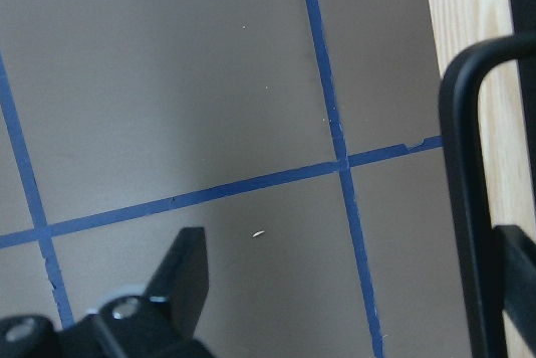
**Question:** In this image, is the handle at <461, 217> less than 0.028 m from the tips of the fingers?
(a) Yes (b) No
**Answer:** b

